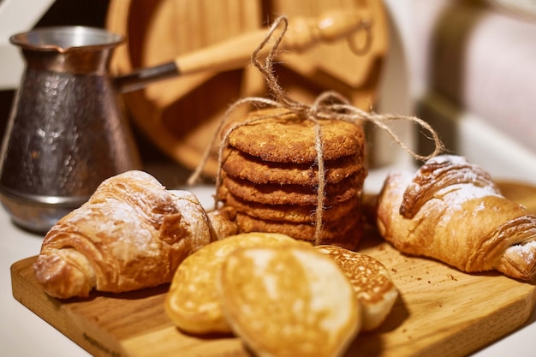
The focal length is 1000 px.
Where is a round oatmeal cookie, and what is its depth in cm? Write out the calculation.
Pixel: (292, 192)
Endpoints: (218, 192), (360, 192)
Apparent size = 360 - 218 = 142 px
True size ~ 7.4 cm
Distance = focal length * true size / apparent size = 1000 * 7.4 / 142 = 52.1 cm
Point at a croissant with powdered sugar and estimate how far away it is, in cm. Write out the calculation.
Pixel: (124, 237)
Endpoints: (33, 270), (230, 213)
Apparent size = sqrt((230 - 33)**2 + (270 - 213)**2) = 205 px
True size ~ 10.0 cm
Distance = focal length * true size / apparent size = 1000 * 10.0 / 205 = 48.8 cm
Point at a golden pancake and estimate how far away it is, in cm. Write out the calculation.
Pixel: (201, 282)
Endpoints: (174, 322), (253, 233)
Apparent size = sqrt((253 - 174)**2 + (322 - 233)**2) = 119 px
True size ~ 5.5 cm
Distance = focal length * true size / apparent size = 1000 * 5.5 / 119 = 46.2 cm
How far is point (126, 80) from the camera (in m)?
0.601
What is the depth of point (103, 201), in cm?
50.2
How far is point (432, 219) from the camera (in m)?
0.533
